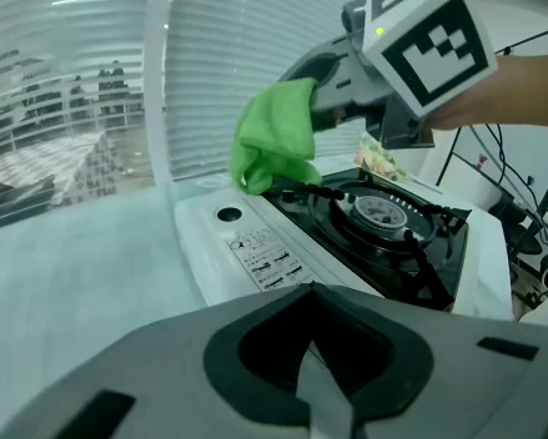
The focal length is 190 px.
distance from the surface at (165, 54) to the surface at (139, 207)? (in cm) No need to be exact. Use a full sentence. As the crow flies, the surface at (165, 54) to the surface at (139, 207) is 28 cm.
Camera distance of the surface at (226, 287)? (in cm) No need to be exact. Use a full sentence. Relative to the camera, the surface at (226, 287) sits at a depth of 12 cm.
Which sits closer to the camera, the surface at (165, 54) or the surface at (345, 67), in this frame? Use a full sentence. In the depth comparison of the surface at (165, 54) and the surface at (345, 67), the closer one is the surface at (345, 67).
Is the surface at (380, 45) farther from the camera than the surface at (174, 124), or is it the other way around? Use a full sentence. Of the surface at (380, 45) and the surface at (174, 124), the more distant from the viewpoint is the surface at (174, 124).
